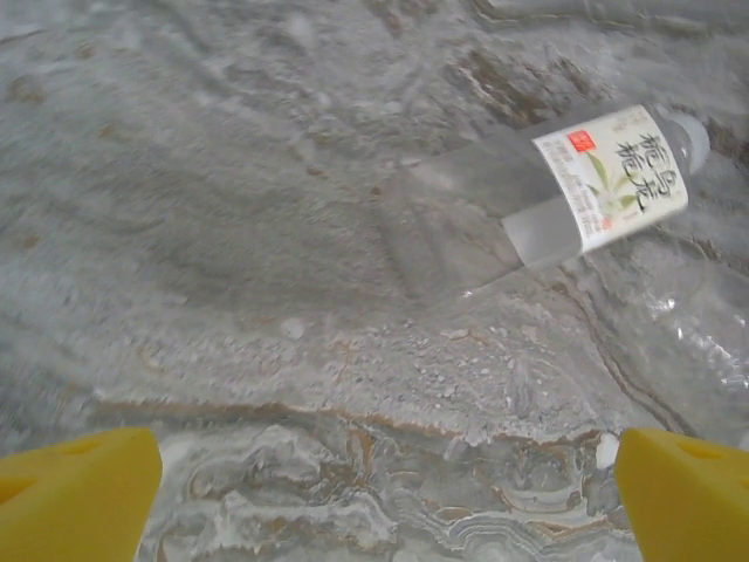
For someone opposite the camera, to bring the white-labelled bottle at 476,213 closer to the white flower label at 612,163, should I say move it to your right or left?
left
Seen from the reverse side of a transparent slide of this photo, which side of the white flower label at 612,163 is the white-labelled bottle at 476,213 on: right or left?
right
Would shifting the gripper to the left, as the camera sees it, shrink its sideways misalignment with the red square at 581,139?
no
